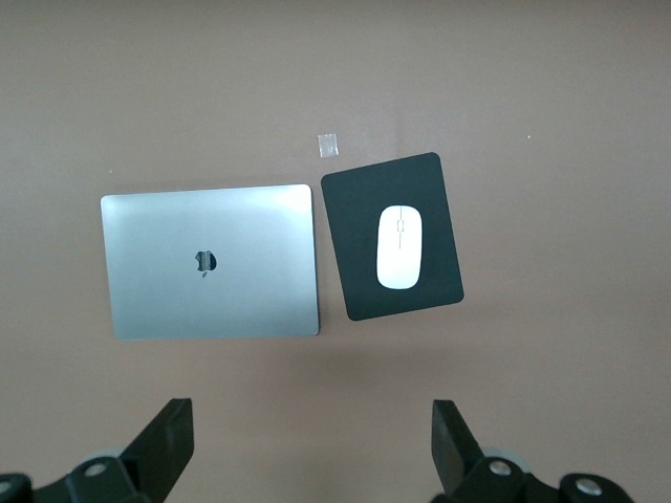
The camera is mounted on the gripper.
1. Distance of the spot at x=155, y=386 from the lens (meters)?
0.61 m
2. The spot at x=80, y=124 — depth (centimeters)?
57 cm
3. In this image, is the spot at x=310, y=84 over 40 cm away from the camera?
yes
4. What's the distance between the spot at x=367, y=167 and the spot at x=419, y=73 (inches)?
5 in
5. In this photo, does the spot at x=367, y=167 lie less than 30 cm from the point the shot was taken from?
no
